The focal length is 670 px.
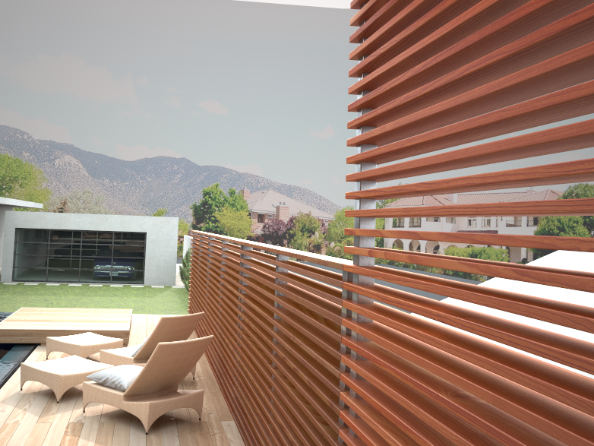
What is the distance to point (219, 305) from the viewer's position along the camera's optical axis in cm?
848

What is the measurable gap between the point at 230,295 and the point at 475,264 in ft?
18.1

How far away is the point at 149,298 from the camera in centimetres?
2239

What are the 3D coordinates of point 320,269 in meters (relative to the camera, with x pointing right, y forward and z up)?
(0.14, 4.16, -0.28)

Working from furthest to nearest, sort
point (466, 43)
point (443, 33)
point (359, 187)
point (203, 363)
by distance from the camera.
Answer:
1. point (203, 363)
2. point (359, 187)
3. point (443, 33)
4. point (466, 43)

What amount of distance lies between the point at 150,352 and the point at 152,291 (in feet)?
56.2

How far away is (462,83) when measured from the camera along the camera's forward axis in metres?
2.19

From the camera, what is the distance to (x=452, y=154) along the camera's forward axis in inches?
84.4

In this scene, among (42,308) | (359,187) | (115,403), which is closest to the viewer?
(359,187)

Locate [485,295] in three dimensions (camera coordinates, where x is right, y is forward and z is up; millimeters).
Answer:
(525, 1926, -201)

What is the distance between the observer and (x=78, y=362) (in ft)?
25.1

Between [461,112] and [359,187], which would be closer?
[461,112]

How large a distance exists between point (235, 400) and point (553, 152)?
5.35 metres

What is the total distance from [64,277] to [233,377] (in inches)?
848

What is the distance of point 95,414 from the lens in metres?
6.65

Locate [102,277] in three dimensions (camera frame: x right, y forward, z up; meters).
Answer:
(-7.85, 26.92, -2.20)

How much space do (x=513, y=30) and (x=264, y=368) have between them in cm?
396

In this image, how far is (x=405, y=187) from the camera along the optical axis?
252cm

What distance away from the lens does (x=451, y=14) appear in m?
2.27

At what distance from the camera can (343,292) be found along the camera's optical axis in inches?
133

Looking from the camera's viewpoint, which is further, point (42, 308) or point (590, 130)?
point (42, 308)

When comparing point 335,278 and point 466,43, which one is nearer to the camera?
point 466,43

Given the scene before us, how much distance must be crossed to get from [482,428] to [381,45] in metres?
1.73
